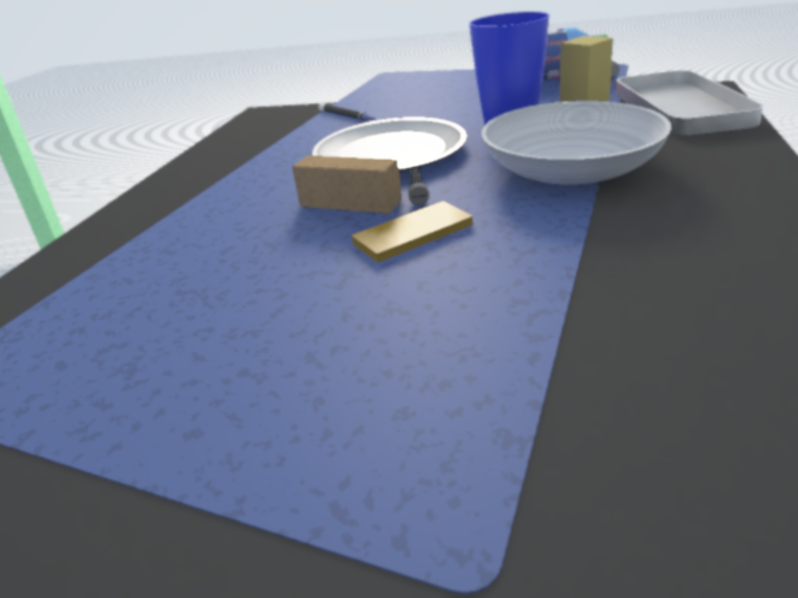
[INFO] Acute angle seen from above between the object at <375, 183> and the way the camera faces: 64 deg
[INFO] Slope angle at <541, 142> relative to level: 31 deg
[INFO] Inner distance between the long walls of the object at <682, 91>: 6.9 cm
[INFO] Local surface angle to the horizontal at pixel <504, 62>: 84 deg
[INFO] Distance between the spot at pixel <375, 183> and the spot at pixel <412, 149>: 12.7 cm
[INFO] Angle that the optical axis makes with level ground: 33 deg
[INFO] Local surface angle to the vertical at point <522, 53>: 6 deg
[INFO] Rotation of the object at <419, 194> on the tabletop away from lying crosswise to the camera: 87 deg
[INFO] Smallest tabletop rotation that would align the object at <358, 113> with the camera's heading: 38 deg
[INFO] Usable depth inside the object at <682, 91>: 1.3 cm
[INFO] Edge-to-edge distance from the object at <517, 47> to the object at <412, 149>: 2.3 cm
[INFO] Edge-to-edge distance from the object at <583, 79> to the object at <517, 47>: 1.1 cm
